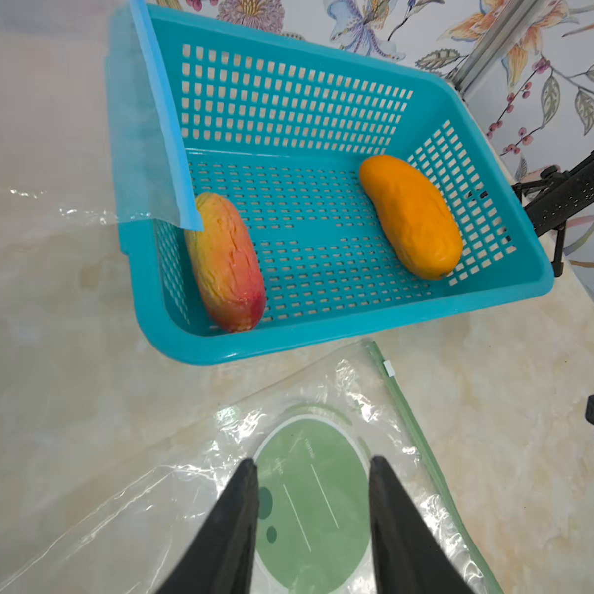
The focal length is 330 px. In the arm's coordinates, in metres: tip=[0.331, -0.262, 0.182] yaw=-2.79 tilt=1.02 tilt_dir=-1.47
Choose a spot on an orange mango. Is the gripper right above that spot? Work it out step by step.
Orange mango: pixel (222, 254)
Where the gripper would land: (223, 480)
Gap right in the picture ≈ -0.027 m
Gap up in the picture ≈ 0.135 m
Picture right, in the arm's axes = (cos(yaw), sin(yaw)) = (cos(-2.79), sin(-2.79)) = (-0.939, -0.344)
Picture up, in the arm's axes = (-sin(yaw), cos(yaw)) = (0.344, -0.939)
Move = gap right * picture right + gap up * picture up = -0.027 * (-0.939, -0.344) + 0.135 * (0.344, -0.939) = (0.072, -0.117) m
Goal = tip + move = (0.331, -0.262) + (0.072, -0.117) = (0.403, -0.379) m
Length of the move = sqrt(0.072^2 + (-0.117)^2) = 0.137 m
Lined up (within 0.02 m)? 0.137 >= 0.02, so no
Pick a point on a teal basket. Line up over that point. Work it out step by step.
Teal basket: pixel (278, 110)
Where the gripper would land: (223, 480)
Gap right in the picture ≈ 0.005 m
Gap up in the picture ≈ 0.308 m
Picture right, in the arm's axes = (cos(yaw), sin(yaw)) = (cos(-2.79), sin(-2.79)) = (-0.939, -0.344)
Picture up, in the arm's axes = (-sin(yaw), cos(yaw)) = (0.344, -0.939)
Move = gap right * picture right + gap up * picture up = 0.005 * (-0.939, -0.344) + 0.308 * (0.344, -0.939) = (0.101, -0.291) m
Goal = tip + move = (0.331, -0.262) + (0.101, -0.291) = (0.432, -0.553) m
Length of the move = sqrt(0.101^2 + (-0.291)^2) = 0.308 m
Lined up already (within 0.02 m)? 0.308 >= 0.02, so no
